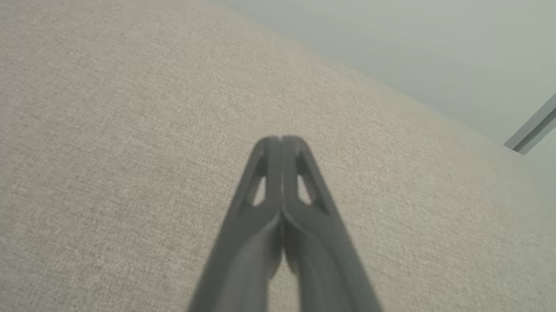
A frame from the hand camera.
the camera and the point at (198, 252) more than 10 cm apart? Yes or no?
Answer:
yes
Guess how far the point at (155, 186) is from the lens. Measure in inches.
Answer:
9.3
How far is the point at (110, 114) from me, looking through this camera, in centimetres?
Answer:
25.9
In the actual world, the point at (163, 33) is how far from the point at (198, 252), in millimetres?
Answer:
212
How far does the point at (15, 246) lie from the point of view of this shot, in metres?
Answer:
0.185
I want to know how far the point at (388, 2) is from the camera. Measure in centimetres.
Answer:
76.7
